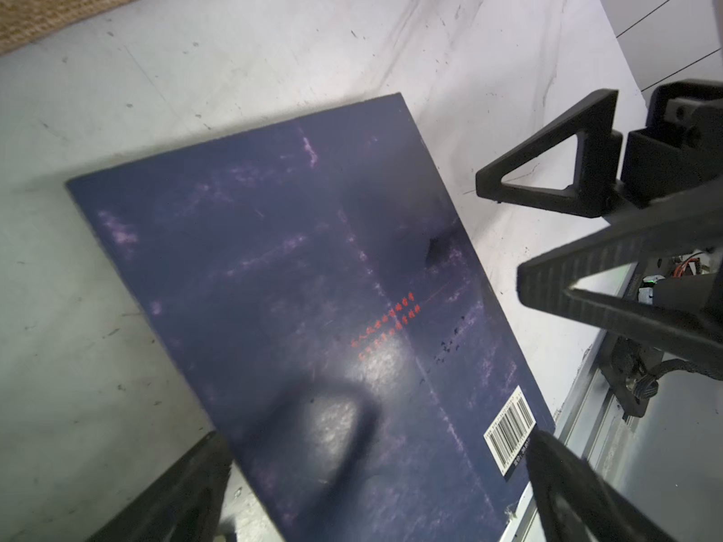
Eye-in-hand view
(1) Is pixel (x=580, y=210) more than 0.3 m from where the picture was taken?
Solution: no
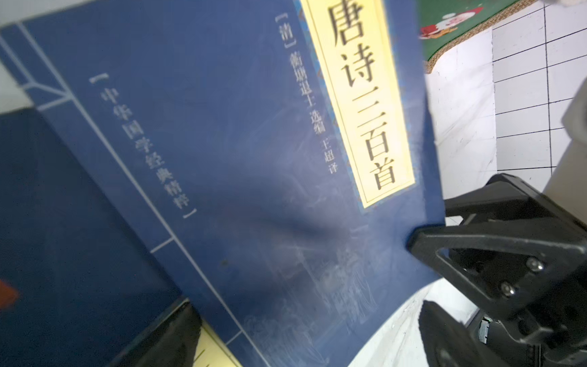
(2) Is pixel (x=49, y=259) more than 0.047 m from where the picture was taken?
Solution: yes
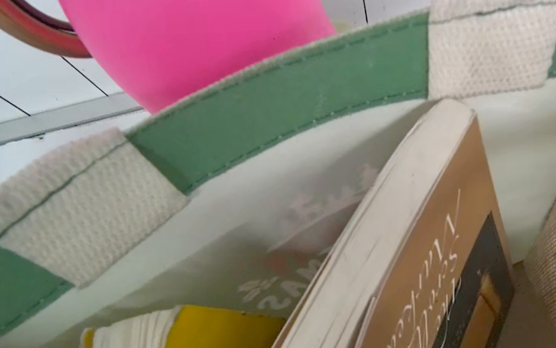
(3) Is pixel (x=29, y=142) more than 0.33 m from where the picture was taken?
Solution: yes
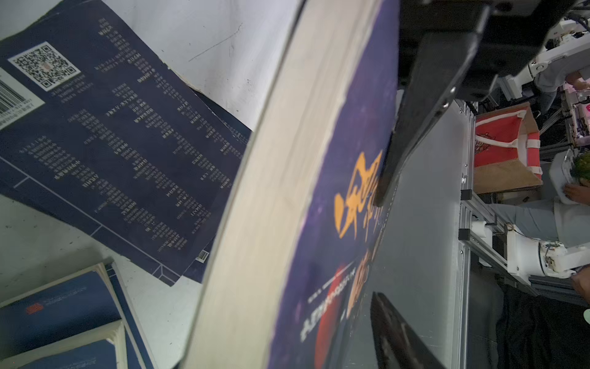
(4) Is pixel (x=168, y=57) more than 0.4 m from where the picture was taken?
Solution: no
